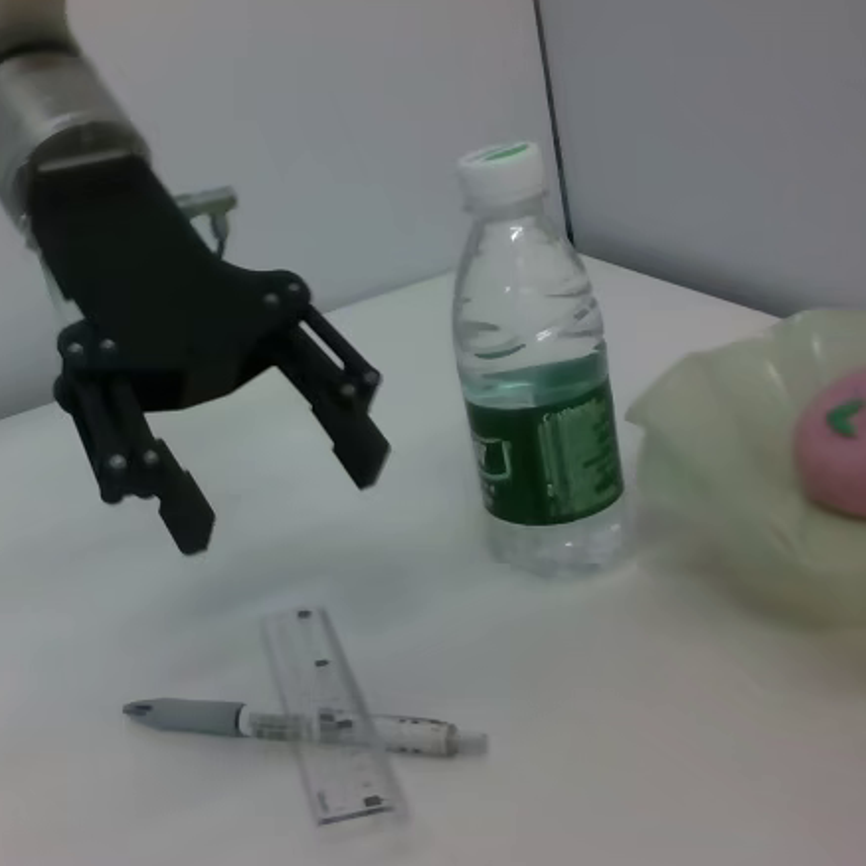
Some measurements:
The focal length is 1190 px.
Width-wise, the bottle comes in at 6.0 centimeters.
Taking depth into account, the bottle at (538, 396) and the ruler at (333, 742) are 15.7 centimeters apart.
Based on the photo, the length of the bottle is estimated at 18.0 centimeters.
